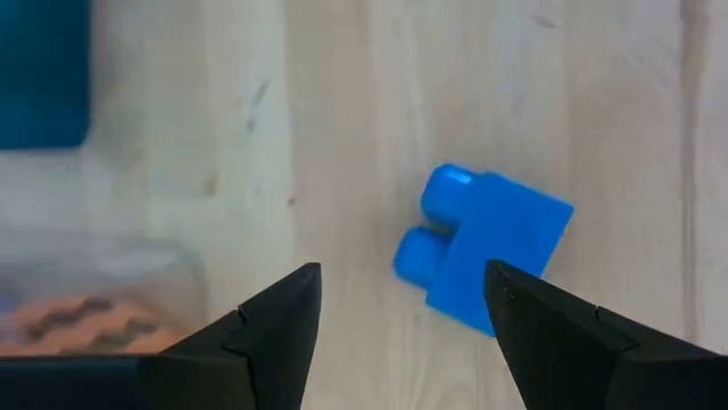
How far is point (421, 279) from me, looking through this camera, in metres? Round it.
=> I'd estimate 0.17 metres.
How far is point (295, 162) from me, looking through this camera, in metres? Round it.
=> I'd estimate 0.20 metres.
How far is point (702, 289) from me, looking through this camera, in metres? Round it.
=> I'd estimate 0.17 metres.
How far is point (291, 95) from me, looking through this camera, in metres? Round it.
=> I'd estimate 0.20 metres.
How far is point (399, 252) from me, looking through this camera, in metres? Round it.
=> I'd estimate 0.17 metres.
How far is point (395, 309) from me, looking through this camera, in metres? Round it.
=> I'd estimate 0.20 metres.
